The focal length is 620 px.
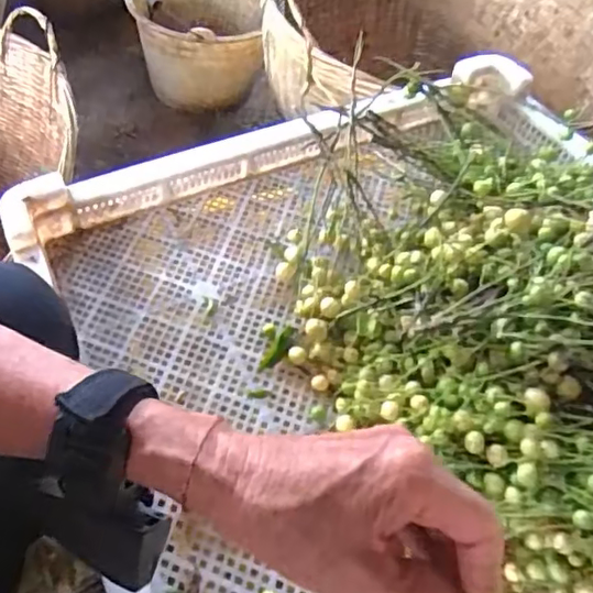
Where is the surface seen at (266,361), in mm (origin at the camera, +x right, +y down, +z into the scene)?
(-28, 52, 552)

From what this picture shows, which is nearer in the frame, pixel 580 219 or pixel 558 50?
pixel 580 219

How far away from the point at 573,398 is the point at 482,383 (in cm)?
5.8

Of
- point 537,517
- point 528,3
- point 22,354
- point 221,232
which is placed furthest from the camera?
point 528,3

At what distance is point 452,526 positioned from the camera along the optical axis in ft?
0.956

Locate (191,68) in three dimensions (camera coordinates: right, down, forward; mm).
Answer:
(-198, -433, 1119)

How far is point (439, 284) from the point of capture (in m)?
0.528

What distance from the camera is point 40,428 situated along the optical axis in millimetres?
295

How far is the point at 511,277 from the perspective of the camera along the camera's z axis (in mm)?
497

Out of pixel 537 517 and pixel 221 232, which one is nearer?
pixel 537 517

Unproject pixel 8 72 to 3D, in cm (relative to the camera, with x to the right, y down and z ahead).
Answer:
(-42.1, -32.4, 82.0)

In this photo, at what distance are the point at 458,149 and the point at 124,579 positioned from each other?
1.624ft

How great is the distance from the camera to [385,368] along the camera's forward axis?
527mm

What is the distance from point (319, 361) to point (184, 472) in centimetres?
28.7

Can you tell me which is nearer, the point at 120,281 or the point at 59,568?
the point at 120,281

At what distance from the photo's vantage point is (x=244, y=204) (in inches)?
25.67

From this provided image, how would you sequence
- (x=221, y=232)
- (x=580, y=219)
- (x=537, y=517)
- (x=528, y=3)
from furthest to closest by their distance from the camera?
(x=528, y=3) → (x=221, y=232) → (x=580, y=219) → (x=537, y=517)

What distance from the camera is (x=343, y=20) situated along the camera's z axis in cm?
121.4

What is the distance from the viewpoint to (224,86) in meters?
1.177

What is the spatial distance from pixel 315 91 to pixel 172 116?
1.488ft

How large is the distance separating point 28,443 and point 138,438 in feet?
0.218

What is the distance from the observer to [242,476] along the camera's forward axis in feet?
0.904

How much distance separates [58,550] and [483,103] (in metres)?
0.710
